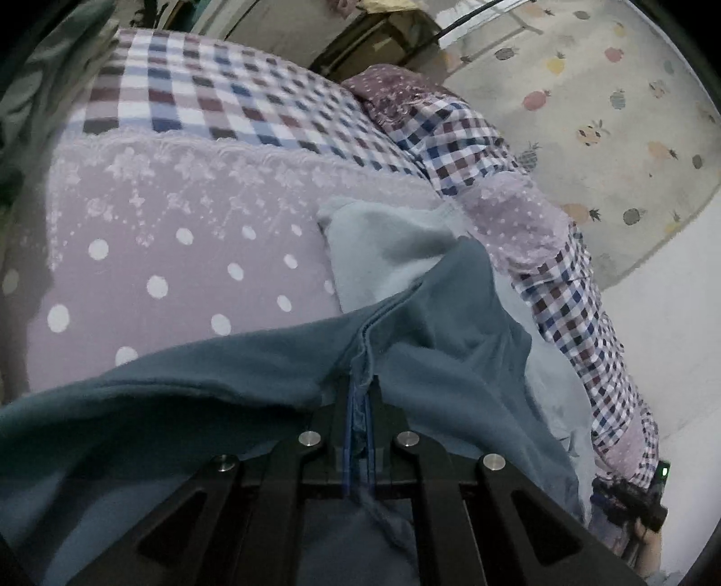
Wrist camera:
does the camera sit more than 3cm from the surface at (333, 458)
yes

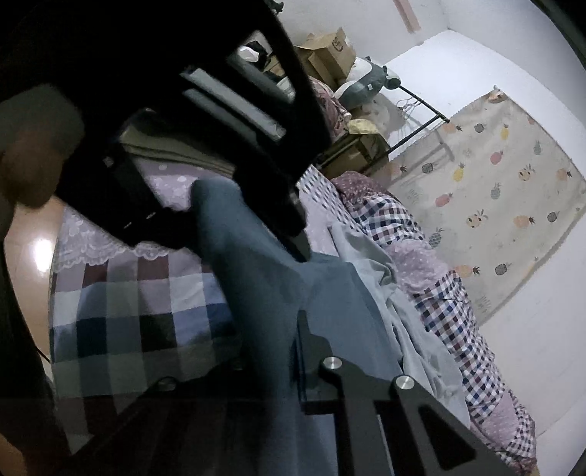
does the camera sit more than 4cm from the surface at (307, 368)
yes

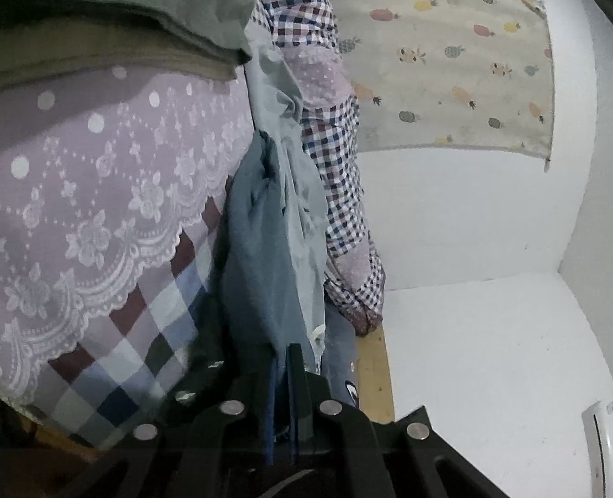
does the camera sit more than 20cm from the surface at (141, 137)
no

